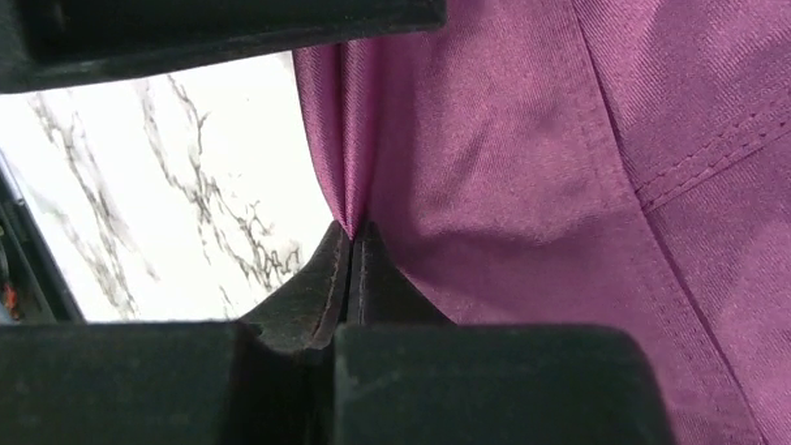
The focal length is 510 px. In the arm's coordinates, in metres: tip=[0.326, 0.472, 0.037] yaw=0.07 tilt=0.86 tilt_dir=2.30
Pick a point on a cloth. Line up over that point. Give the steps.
Cloth: pixel (570, 155)
Where the gripper would land: (386, 218)
Error right in the image ~ 0.055 m
Error up in the image ~ 0.026 m
Image right, in the arm's axes = (cos(yaw), sin(yaw)) = (cos(0.07), sin(0.07)) = (0.998, 0.070)
Image up, in the arm's axes = (-sin(yaw), cos(yaw)) = (-0.070, 0.998)
Move = error right * image right + error up * image up = 0.055 * (0.998, 0.070) + 0.026 * (-0.070, 0.998) = (0.053, 0.030) m
Goal = tip + move = (0.326, 0.472) + (0.053, 0.030) = (0.379, 0.502) m
Length of the move = sqrt(0.053**2 + 0.030**2) = 0.061 m
Lined up before the move (within 0.02 m)? 0.061 >= 0.02, so no
